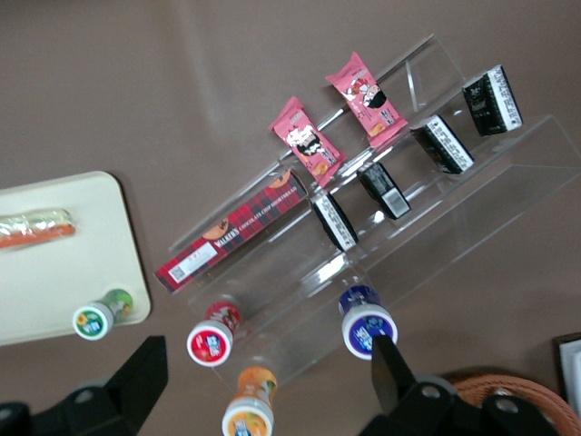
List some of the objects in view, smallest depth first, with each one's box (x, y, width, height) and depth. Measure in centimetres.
orange bottle: [222, 366, 55, 70]; 37.8 cm
small black box: [463, 65, 60, 71]; 40.4 cm
small black box: [411, 115, 63, 59]; 40.9 cm
small black box: [358, 163, 52, 57]; 42.0 cm
small black box: [311, 193, 48, 59]; 43.2 cm
red plaid cookie box: [155, 172, 152, 121]; 46.1 cm
pink snack packet: [326, 52, 81, 96]; 47.7 cm
pink snack packet: [269, 96, 77, 91]; 49.8 cm
brown wicker basket: [448, 374, 133, 62]; 56.3 cm
clear acrylic display rack: [171, 36, 410, 352]; 57.3 cm
white tray: [0, 172, 151, 173]; 61.2 cm

